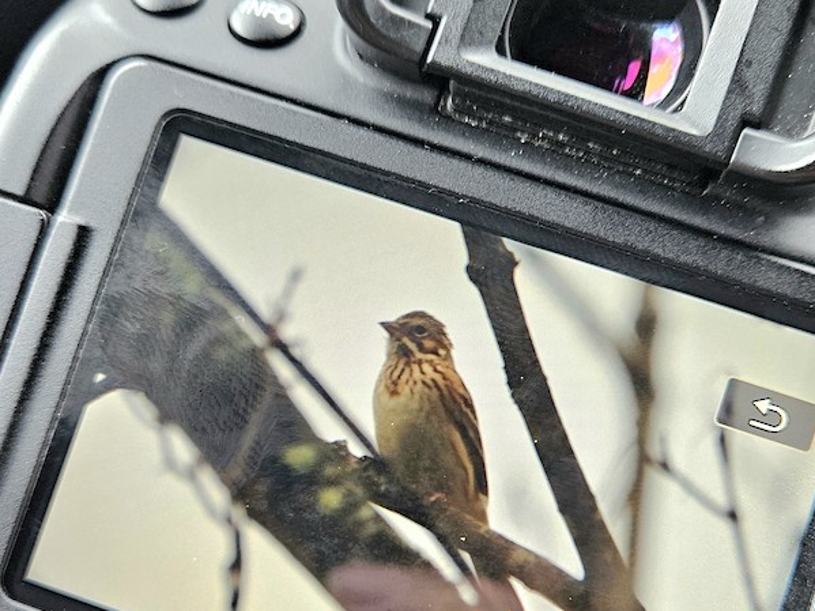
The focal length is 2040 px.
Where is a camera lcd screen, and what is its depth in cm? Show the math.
Location: (445, 476)
Edge pixels: (86, 353), (804, 602)
Apparent size = √((804 − 86)² + (602 − 353)²) = 760 px
Physical size ≈ 6.3 cm
Distance = focal length × physical size / apparent size = 2040 × 6.3 / 760 = 16.9 cm
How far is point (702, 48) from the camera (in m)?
0.17
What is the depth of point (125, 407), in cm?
17.0
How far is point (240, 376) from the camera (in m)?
0.17
